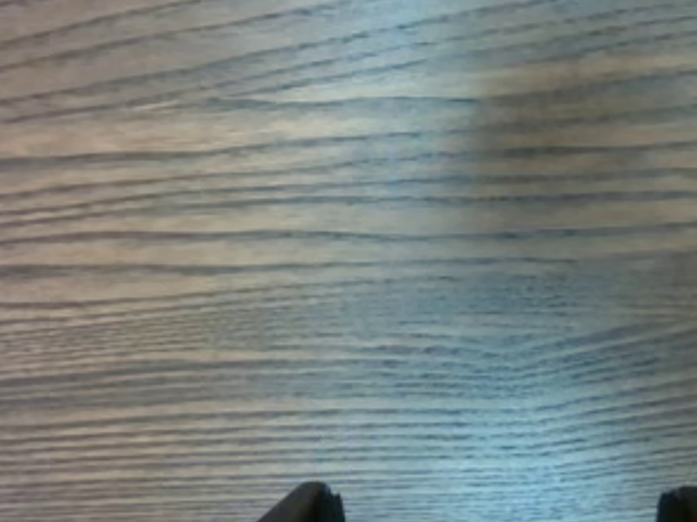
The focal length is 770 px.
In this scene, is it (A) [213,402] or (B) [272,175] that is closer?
(B) [272,175]

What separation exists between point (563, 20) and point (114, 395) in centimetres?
16.7

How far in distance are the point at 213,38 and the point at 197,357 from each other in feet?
0.295

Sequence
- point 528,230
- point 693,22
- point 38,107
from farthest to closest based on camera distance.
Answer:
point 38,107 > point 528,230 > point 693,22

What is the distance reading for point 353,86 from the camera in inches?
7.79

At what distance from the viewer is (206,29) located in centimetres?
20.2

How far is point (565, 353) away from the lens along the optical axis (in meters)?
0.207

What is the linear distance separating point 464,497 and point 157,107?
14.0cm

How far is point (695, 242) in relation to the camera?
18.9 cm

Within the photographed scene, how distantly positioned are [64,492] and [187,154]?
118 mm

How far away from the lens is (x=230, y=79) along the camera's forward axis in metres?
0.205

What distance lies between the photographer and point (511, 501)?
0.739 ft

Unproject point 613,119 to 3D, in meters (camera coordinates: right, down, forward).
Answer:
(0.066, -0.036, 0.184)

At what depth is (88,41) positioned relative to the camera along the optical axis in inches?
8.29

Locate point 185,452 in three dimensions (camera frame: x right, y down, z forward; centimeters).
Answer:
(-4.7, 5.7, 24.4)

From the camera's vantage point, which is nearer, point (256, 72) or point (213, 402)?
point (256, 72)

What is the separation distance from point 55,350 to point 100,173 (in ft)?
0.186

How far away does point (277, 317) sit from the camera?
223 millimetres

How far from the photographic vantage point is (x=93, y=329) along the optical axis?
0.238m

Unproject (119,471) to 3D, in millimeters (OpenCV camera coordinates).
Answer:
(-68, 64, 252)

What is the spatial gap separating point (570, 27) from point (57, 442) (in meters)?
0.194

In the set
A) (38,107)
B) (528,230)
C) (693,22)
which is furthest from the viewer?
(38,107)

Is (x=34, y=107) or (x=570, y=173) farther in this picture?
(x=34, y=107)
